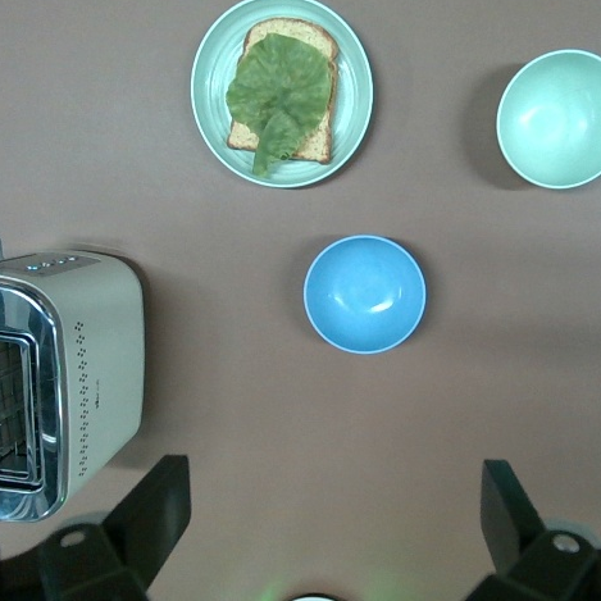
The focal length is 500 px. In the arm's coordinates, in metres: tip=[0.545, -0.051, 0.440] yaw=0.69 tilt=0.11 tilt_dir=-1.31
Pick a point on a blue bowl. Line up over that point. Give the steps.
Blue bowl: at (365, 287)
Where the gripper would land: (375, 283)
Error right in the image ≈ -0.012 m
Error up in the image ≈ -0.005 m
Image right, in the arm's axes = (cos(yaw), sin(yaw)) = (cos(0.69), sin(0.69)) = (0.771, 0.637)
Image up, in the arm's axes = (-sin(yaw), cos(yaw)) = (-0.637, 0.771)
Move = error right × image right + error up × image up = -0.012 × (0.771, 0.637) + (-0.005) × (-0.637, 0.771) = (-0.006, -0.011) m
Goal = tip + move = (0.545, -0.051) + (-0.006, -0.011) = (0.539, -0.062) m
Length of the move = √((-0.006)² + (-0.011)²) = 0.013 m
Already lined up (within 0.02 m)? 0.013 < 0.02, so yes
